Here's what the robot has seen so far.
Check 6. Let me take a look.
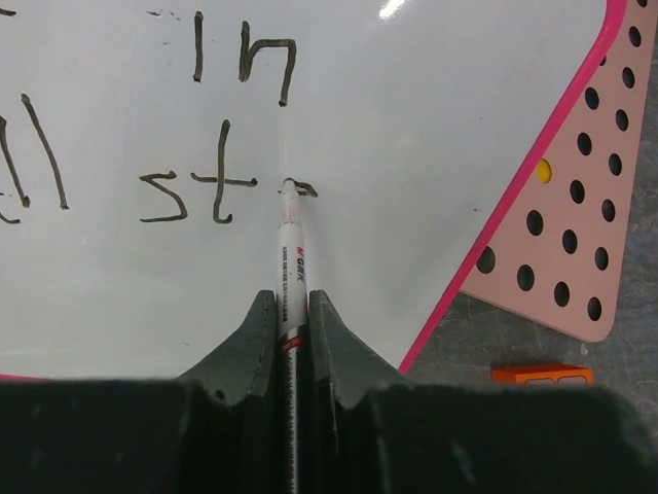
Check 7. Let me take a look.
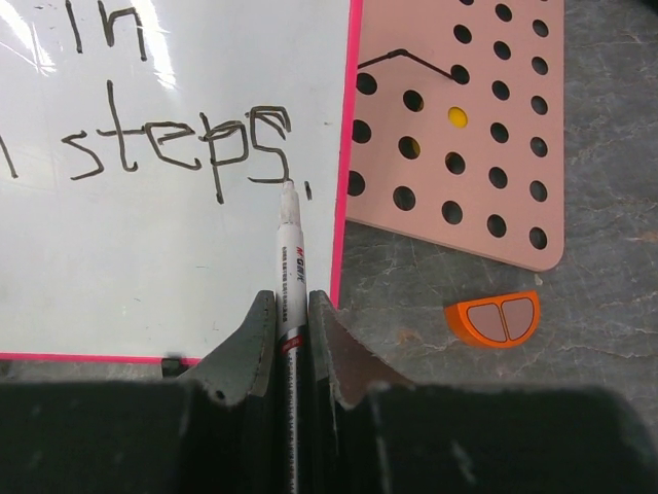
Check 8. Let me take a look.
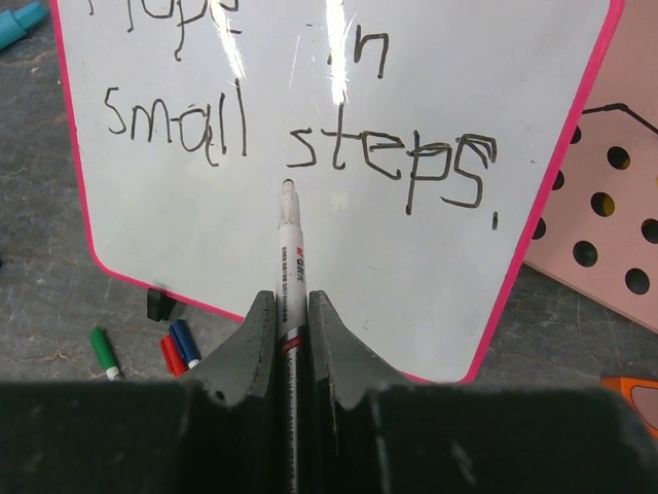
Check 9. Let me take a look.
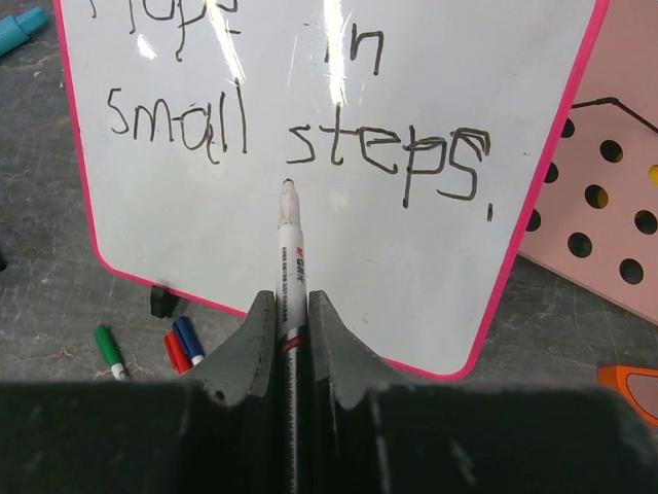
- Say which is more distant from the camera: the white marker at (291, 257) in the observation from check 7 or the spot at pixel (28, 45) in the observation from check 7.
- the spot at pixel (28, 45) in the observation from check 7
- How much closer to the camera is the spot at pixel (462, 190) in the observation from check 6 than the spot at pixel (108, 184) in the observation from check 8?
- 16.4 centimetres
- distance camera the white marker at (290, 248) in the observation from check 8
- around 15.2 centimetres
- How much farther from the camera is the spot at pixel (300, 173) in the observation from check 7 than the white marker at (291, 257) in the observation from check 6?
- 10.9 centimetres
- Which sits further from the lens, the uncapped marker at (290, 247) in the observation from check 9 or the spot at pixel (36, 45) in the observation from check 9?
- the spot at pixel (36, 45) in the observation from check 9
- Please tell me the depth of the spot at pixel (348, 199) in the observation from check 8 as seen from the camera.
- around 29.5 centimetres
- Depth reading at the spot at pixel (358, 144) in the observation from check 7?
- around 33.5 centimetres
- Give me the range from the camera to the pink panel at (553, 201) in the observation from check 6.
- around 35.8 centimetres
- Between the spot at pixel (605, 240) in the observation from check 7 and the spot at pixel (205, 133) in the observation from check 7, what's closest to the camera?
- the spot at pixel (205, 133) in the observation from check 7
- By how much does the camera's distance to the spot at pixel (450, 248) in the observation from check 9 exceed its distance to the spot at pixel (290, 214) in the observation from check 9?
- around 13.1 centimetres
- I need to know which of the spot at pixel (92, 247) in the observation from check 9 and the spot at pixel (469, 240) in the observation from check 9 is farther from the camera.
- the spot at pixel (92, 247) in the observation from check 9
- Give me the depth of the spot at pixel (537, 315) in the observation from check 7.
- around 34.5 centimetres
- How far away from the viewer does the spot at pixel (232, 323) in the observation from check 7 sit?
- around 30.7 centimetres
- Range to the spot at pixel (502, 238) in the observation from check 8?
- around 27.4 centimetres
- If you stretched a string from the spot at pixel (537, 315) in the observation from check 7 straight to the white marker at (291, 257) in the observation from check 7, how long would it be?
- around 26.4 centimetres
